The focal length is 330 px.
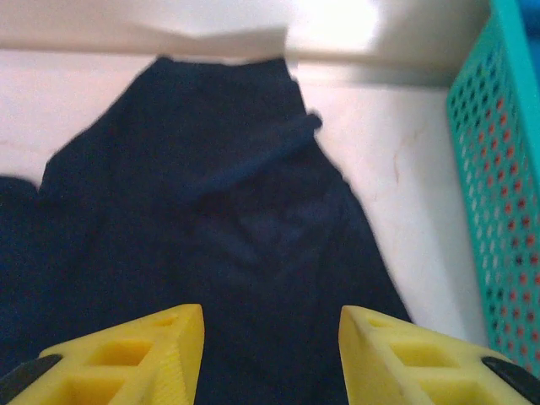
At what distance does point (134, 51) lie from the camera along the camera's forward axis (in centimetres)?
27.8

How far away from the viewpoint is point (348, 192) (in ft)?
0.844

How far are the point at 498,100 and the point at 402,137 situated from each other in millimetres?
79

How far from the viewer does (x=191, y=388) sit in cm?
8.3

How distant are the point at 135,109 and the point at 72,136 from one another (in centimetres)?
5.1

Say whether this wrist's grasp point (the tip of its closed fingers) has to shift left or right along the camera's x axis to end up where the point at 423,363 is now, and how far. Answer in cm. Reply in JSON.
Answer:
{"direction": "right", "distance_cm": 3.3}

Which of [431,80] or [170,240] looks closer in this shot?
[170,240]

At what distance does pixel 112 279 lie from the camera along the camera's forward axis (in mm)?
223

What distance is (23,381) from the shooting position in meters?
0.056

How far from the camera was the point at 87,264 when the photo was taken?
224mm

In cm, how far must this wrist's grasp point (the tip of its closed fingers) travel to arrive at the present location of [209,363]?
15.0

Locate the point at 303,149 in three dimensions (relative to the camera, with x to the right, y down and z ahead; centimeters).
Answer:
(2.7, -4.1, 26.0)

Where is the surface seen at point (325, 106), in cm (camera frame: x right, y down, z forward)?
(4.7, -7.9, 27.4)

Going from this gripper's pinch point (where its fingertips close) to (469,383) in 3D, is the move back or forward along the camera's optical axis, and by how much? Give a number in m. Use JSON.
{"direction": "back", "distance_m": 0.036}

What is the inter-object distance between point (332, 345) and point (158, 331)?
0.184 meters

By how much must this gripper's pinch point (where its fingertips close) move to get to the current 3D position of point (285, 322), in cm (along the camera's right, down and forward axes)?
(1.1, 5.0, 13.7)

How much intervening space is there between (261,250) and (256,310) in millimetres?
42

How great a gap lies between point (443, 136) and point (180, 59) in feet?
0.760

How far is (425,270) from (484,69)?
0.144 metres

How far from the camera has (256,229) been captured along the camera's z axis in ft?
0.803

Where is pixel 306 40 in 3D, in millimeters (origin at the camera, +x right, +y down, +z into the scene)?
(32, -137, 278)

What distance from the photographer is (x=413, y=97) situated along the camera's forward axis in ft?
0.930

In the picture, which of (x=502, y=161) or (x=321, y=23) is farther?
(x=321, y=23)

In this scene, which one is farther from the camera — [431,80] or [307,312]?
[431,80]

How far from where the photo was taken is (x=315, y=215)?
9.89 inches
